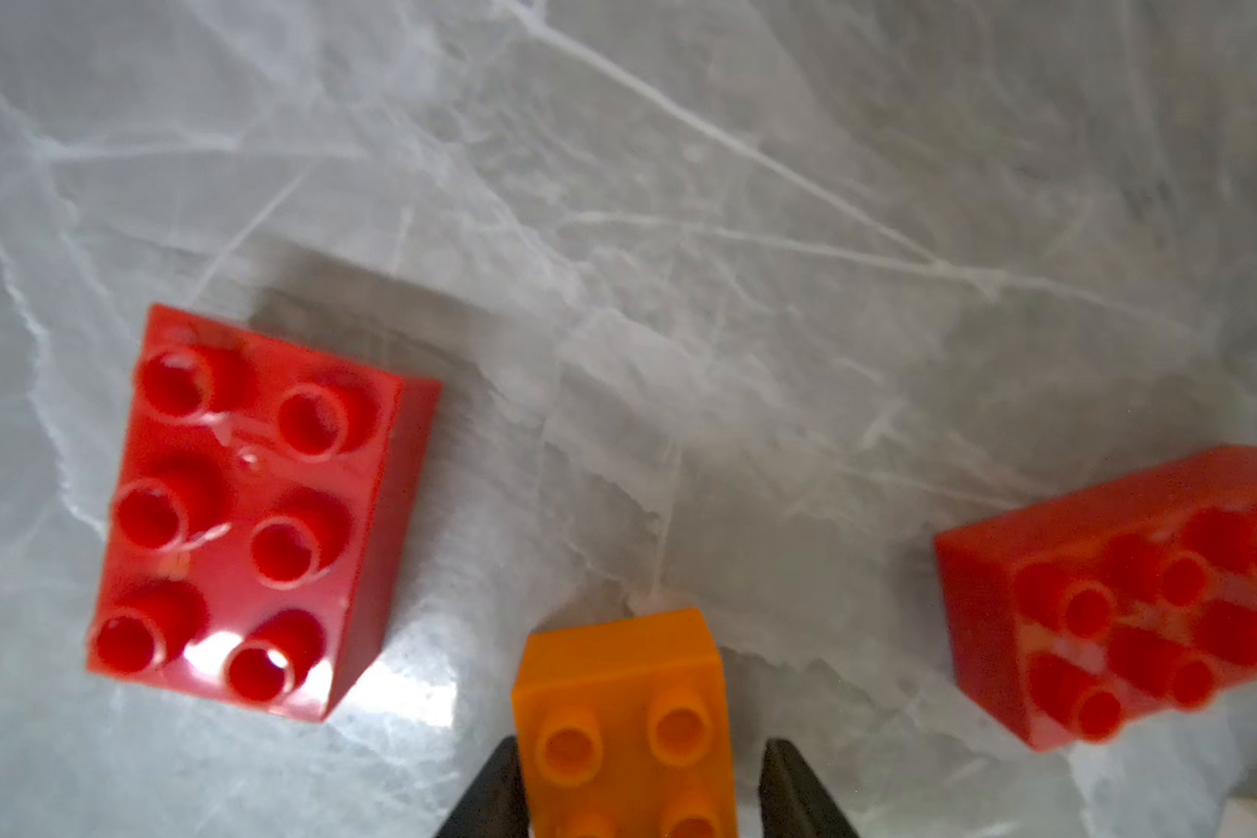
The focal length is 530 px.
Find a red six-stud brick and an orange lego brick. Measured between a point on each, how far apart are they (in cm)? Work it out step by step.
Red six-stud brick: at (247, 511), depth ~ 7.1 cm
Orange lego brick: at (631, 774), depth ~ 7.9 cm
Offset in the image plane ~ 6.3 cm
Depth offset = 7.9 - 7.1 = 0.8 cm
Total distance = sqrt(offset in the image plane**2 + depth offset**2) = sqrt(6.3**2 + 0.8**2) = 6.4 cm
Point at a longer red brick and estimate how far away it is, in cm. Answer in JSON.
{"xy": [1167, 604], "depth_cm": 8.1}
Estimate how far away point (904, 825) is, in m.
0.109
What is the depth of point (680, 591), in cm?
9.8
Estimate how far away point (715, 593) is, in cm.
9.9
